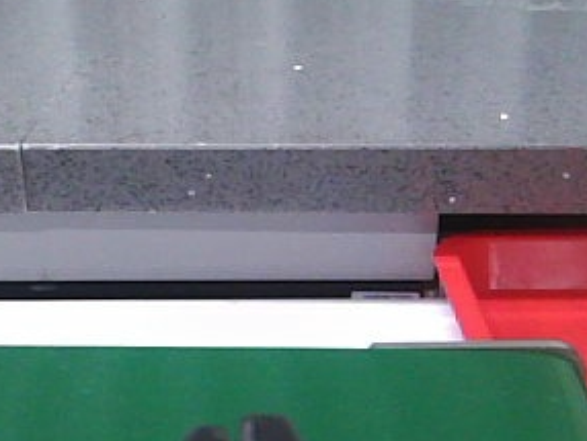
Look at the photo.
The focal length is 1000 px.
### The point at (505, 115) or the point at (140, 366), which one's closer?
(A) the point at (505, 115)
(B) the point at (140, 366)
B

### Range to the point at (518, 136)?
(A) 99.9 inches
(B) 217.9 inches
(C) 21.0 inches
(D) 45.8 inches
C

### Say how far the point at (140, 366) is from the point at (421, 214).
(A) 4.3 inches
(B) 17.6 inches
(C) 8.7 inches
C

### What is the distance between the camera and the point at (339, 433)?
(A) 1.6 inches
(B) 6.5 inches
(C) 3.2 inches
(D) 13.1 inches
D

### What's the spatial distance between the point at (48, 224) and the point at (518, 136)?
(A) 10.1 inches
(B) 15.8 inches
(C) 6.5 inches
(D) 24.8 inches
A

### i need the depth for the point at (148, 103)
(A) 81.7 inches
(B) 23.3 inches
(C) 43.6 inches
B

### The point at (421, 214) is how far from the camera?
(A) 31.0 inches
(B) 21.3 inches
B

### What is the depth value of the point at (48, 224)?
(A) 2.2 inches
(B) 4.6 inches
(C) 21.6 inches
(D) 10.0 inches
C

